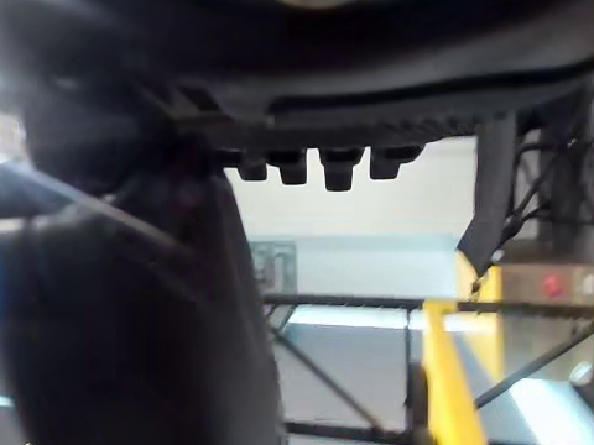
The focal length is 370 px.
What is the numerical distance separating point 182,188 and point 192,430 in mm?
38

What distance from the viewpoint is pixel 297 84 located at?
0.190 ft

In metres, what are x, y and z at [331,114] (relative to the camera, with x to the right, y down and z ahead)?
(0.006, -0.019, 0.066)

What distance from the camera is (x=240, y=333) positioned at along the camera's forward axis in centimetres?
6.5

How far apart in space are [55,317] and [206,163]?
0.030m

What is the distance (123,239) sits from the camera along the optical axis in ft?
0.160

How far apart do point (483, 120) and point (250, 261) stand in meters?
0.051

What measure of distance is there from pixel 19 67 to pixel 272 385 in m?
0.070

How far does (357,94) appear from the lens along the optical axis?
0.201 feet

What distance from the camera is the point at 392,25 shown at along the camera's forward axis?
5.2 centimetres

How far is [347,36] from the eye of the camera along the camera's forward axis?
5.3cm

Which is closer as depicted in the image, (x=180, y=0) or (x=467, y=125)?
(x=180, y=0)

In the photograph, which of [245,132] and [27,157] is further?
[245,132]

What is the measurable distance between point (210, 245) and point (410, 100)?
0.133ft

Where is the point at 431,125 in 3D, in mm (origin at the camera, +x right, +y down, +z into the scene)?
(25, -18, 70)

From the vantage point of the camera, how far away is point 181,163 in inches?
2.23

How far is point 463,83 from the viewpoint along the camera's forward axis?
0.059 metres

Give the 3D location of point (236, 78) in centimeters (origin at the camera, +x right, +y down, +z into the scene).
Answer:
(-0.9, -2.2, 5.6)

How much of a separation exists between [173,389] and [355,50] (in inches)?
2.25

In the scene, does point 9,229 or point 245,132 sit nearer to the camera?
point 9,229

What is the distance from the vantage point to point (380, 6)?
51 mm
